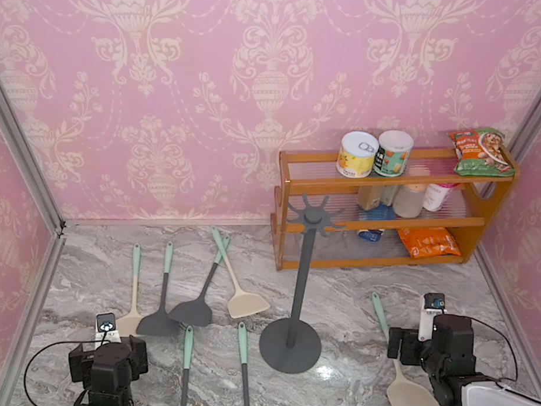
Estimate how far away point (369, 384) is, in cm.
93.0
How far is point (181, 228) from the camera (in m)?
1.216
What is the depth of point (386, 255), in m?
1.140
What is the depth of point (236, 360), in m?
0.963
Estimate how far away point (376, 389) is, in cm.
92.2
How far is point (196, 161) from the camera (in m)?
1.094
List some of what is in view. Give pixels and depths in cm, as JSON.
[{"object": "yellow pineapple can", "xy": [356, 158], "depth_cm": 87.6}, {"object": "pink lid white jar", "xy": [409, 199], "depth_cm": 100.7}, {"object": "white pink bottle", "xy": [436, 192], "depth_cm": 98.5}]
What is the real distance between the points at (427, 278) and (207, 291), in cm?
55.9
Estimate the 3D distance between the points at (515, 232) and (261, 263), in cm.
63.9
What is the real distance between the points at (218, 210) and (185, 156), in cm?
19.7
